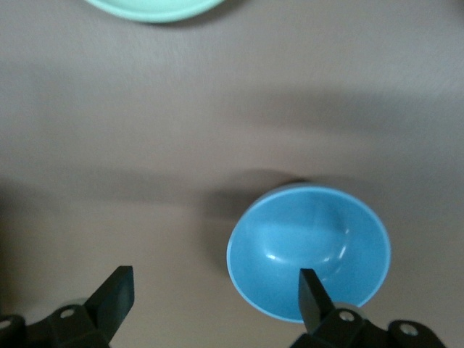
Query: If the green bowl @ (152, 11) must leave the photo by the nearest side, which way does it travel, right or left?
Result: Left.
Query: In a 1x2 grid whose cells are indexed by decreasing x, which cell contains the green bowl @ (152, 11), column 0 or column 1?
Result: Column 1.
